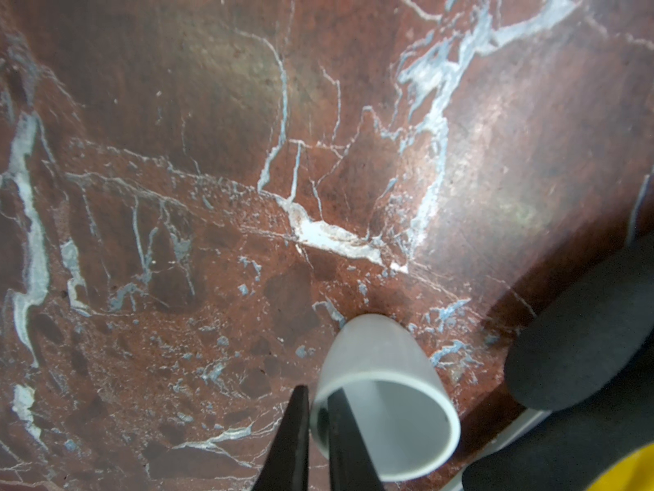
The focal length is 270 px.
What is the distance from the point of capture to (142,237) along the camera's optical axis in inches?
4.33

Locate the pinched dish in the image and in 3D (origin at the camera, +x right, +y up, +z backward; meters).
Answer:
(387, 373), at (0.017, -0.034, -0.078)

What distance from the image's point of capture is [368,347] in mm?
91

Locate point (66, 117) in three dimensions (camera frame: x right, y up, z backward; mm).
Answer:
(-92, 42, -94)

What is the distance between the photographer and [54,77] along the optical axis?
0.295ft

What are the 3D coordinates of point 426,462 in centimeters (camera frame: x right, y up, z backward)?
(3.1, -6.4, -8.8)

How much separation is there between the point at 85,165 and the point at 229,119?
2.35 inches

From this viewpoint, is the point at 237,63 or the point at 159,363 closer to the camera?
the point at 237,63

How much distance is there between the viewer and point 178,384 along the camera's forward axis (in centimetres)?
14.1

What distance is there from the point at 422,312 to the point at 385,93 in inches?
3.04

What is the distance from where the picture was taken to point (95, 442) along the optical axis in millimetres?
166

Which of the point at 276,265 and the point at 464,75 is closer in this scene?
the point at 464,75

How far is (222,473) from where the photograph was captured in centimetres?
16.7

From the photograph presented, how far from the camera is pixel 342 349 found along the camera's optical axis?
96 mm

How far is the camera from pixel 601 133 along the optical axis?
85 mm

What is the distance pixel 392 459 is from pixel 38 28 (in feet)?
0.57

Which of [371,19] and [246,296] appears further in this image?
[246,296]

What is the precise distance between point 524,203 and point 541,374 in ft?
0.17
